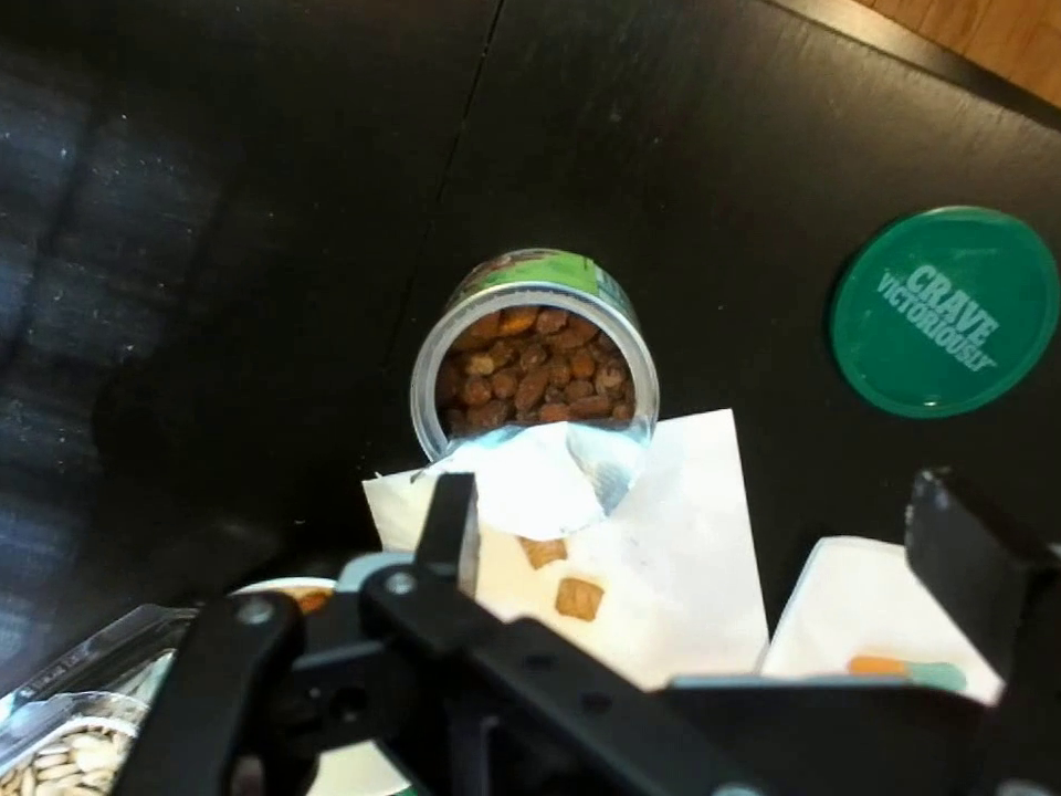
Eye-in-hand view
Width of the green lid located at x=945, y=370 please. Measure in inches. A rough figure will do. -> Just about 3 in.
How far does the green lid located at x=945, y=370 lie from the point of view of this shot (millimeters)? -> About 331 mm from the camera.
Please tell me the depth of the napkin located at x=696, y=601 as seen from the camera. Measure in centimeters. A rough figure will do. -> The camera is 38 cm from the napkin located at x=696, y=601.
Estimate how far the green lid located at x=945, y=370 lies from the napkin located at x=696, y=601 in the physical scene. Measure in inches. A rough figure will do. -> Just about 6 in.
